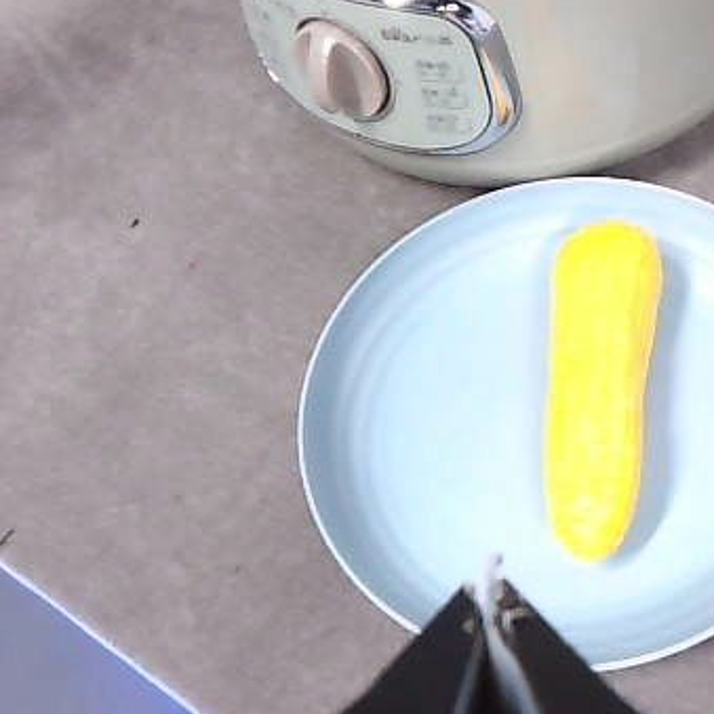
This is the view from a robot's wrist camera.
After applying np.flipud to the image, which would appear higher, the smooth yellow-orange oblong corn or the knob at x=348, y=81? Answer: The smooth yellow-orange oblong corn
From the camera's view, can you rule out the knob being to the left of the smooth yellow-orange oblong corn? Answer: No
Which is horizontally closer to the right edge of the image, the knob or the smooth yellow-orange oblong corn? Answer: The smooth yellow-orange oblong corn
